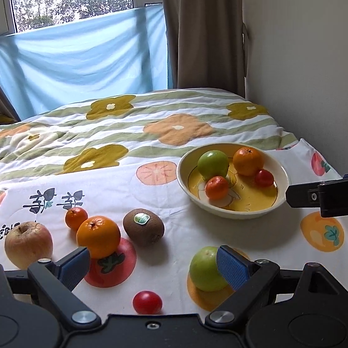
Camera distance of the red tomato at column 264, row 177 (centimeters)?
Roughly 39.0 centimeters from the viewpoint.

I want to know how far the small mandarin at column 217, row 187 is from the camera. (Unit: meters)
0.361 meters or so.

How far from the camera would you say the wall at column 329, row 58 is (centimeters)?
Around 74.3 centimeters.

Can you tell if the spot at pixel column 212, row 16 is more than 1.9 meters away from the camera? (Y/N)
N

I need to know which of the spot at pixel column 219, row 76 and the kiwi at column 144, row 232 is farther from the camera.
The spot at pixel column 219, row 76 is more distant.

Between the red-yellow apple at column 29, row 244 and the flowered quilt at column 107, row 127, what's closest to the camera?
Pretty sure it's the red-yellow apple.

